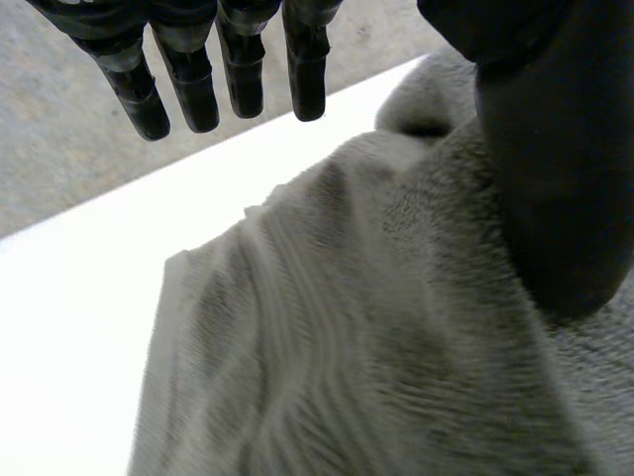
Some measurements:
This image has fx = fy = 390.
Operator: Estimate the camera's range to point 2,258. Give it in centimeters.
Robot: 47.6cm, roughly.
Operator: What's the camera's distance to point 394,82, in centimeters?
Robot: Its depth is about 62.8cm.
Operator: Work out how far point 44,101 is from the camera's viewpoint. Give it in centimeters.
Robot: Roughly 53.5cm.
Operator: How far does point 72,86 lie from the point of view of this shot, in centimeters?
Robot: About 54.1cm.
Operator: what depth is point 33,140 at
Give it in centimeters.
Robot: 54.7cm.
Operator: I want to know how far point 150,37 is from the camera. Give it in centimeters.
Robot: Roughly 54.9cm from the viewpoint.
